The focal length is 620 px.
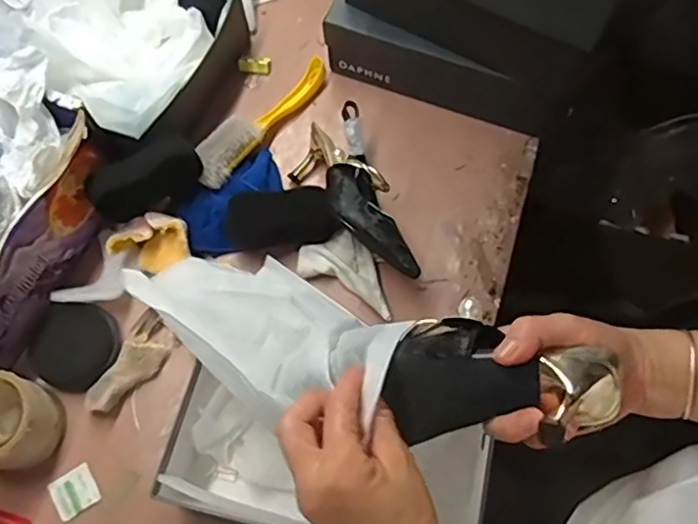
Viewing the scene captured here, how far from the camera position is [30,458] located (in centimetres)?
62.4

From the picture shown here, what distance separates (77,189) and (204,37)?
245mm

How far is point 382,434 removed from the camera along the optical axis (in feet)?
1.194

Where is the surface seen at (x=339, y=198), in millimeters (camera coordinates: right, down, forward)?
(-10, -70, 686)

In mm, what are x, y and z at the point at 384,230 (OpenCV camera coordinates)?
(39, -35, 675)

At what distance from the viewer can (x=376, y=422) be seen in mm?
366

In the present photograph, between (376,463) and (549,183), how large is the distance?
2.792ft

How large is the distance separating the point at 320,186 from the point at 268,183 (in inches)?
2.49

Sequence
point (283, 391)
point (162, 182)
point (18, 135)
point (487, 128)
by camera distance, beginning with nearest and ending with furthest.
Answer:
point (283, 391), point (18, 135), point (162, 182), point (487, 128)

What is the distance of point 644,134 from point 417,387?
900 mm

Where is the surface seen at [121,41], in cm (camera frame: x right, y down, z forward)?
(-27.6, -26.6, 75.4)

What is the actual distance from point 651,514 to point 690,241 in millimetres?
789

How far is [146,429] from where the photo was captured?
2.183 ft

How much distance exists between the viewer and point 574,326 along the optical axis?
1.281 feet

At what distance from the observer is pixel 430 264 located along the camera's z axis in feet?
2.389

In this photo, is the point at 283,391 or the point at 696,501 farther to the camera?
the point at 283,391

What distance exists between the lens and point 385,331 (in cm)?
41.2

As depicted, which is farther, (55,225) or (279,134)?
(279,134)

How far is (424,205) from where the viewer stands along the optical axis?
76.6cm

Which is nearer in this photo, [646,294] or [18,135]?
[18,135]

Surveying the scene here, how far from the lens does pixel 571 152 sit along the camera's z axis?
1.081 meters

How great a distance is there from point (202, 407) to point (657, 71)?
115.0cm

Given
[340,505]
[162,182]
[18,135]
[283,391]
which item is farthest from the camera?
[162,182]
